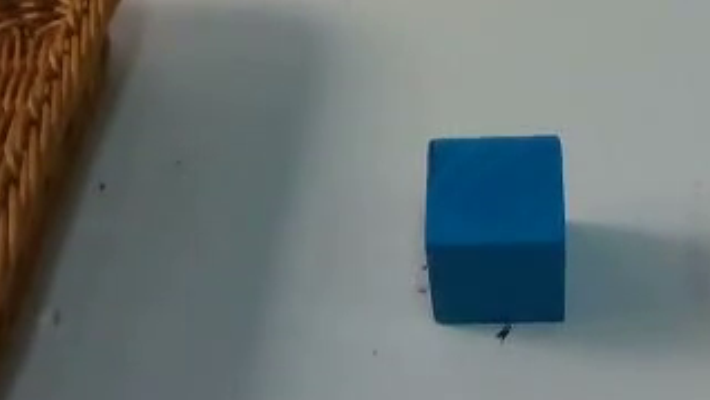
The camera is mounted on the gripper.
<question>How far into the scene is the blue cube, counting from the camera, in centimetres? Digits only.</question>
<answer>47.7</answer>
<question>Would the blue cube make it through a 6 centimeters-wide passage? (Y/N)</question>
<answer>Y</answer>
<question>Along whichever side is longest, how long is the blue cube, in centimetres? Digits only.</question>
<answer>6.8</answer>
